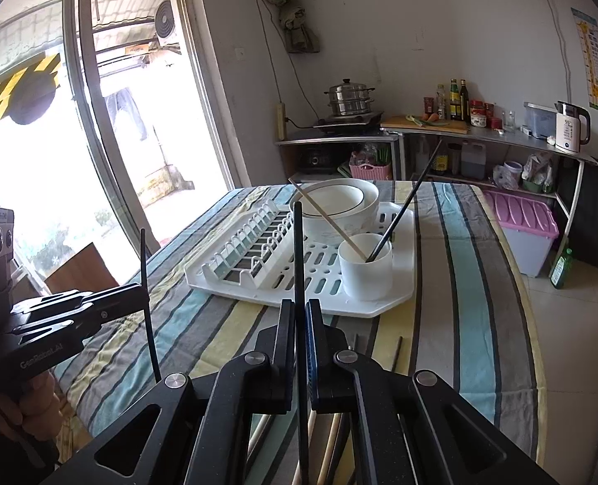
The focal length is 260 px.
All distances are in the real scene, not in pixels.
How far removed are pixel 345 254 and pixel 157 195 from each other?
152.78 inches

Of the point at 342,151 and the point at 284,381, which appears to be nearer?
the point at 284,381

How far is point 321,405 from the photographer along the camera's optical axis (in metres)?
0.066

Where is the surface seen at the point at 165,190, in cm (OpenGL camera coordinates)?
(-206.7, 80.9, -352.2)

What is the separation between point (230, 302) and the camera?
375 mm

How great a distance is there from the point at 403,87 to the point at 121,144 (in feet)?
8.632

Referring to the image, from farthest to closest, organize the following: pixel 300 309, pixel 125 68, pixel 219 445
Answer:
pixel 125 68 → pixel 300 309 → pixel 219 445

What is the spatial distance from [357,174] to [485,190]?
0.801m

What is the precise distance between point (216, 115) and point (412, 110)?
116.9 centimetres

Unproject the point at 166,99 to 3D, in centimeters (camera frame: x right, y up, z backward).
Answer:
(-155.6, 169.3, -237.2)

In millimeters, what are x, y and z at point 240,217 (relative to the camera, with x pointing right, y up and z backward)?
(-142, 62, -607)

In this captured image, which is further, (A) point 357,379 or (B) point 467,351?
(B) point 467,351

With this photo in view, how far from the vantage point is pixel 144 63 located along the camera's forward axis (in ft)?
7.167

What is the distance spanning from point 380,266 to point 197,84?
1.363 metres

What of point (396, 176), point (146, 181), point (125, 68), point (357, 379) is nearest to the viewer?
point (357, 379)

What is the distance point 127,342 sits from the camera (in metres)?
0.332

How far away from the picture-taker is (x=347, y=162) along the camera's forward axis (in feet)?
4.780

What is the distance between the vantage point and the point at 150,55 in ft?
6.885

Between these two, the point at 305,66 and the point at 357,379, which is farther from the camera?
the point at 305,66

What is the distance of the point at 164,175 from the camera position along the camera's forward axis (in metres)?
3.429

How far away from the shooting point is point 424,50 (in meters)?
1.062

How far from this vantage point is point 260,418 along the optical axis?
21.4 centimetres

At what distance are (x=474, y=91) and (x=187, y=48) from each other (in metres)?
1.643
